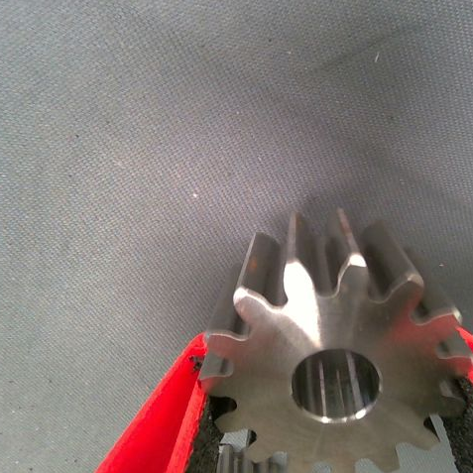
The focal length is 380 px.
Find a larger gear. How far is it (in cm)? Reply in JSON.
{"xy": [309, 340], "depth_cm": 6.5}
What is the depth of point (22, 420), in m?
0.13
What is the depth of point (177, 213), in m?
0.11
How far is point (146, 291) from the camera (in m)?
0.12
